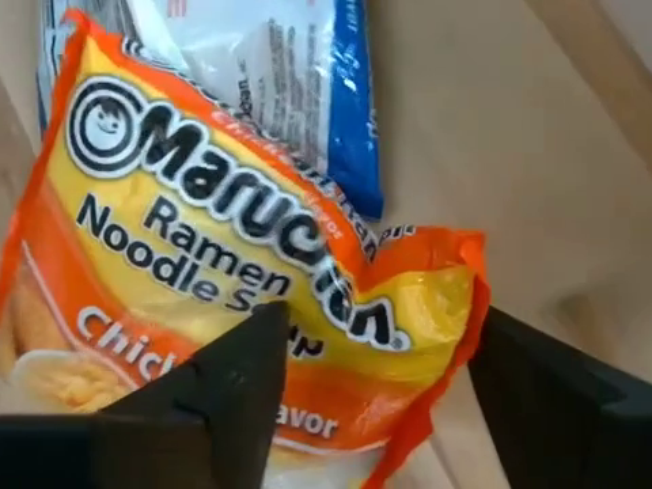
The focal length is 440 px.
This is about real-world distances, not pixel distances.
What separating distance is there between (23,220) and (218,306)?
5.8cm

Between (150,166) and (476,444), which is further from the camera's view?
(476,444)

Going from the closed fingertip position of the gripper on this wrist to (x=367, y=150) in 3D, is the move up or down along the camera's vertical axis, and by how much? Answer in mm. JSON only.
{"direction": "up", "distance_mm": 46}

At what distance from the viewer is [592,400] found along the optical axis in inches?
2.39

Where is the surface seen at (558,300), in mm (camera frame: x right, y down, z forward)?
(65, 16, 121)

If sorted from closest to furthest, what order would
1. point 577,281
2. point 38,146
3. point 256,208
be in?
point 256,208
point 577,281
point 38,146

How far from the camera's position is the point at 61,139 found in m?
0.11

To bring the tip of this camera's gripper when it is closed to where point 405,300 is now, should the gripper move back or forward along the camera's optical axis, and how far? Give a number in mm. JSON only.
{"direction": "back", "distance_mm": 20}

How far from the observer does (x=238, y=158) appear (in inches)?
3.86

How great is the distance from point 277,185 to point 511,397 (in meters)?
0.06

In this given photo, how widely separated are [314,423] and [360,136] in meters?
0.08

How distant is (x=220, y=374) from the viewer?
0.07 m

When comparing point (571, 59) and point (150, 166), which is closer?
point (150, 166)

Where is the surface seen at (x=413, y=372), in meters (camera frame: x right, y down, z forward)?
(0.018, 0.027, 0.091)

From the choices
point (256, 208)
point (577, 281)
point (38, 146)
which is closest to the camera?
point (256, 208)

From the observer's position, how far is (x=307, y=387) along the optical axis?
0.10 meters

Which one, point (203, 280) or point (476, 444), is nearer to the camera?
point (203, 280)

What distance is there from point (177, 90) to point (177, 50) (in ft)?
0.09

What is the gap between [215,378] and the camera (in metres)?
0.07

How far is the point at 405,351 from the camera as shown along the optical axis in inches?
3.52

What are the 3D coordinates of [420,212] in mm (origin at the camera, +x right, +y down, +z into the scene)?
(29, -10, 133)

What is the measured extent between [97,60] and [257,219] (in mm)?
53

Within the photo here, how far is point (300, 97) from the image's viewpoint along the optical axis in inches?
4.83

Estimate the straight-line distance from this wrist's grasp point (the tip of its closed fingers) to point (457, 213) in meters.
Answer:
0.04

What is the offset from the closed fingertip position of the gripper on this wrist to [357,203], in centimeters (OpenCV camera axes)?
(-0.3, -3.1, 2.2)

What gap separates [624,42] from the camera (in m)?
0.12

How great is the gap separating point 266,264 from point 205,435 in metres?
0.05
